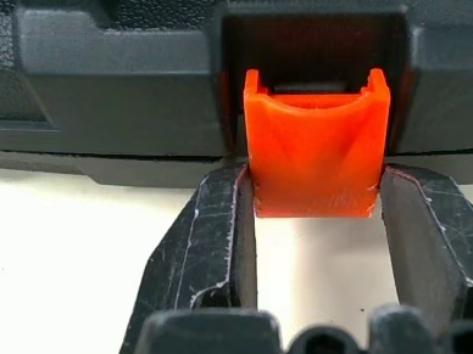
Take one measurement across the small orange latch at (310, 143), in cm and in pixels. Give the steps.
Real span ≈ 2.8 cm
Edge pixels: (248, 143), (384, 143)
Span in the image = 384 − 248 = 136 px
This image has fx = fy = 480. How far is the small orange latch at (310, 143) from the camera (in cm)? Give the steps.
Depth = focal length × real span ÷ span in the image = 480 × 2.8 ÷ 136 = 9.9 cm
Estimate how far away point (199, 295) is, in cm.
6.3
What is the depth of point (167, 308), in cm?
6.2
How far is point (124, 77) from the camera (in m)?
0.088
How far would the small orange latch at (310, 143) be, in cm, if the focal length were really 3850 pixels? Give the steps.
Depth = focal length × real span ÷ span in the image = 3850 × 2.8 ÷ 136 = 79.3 cm
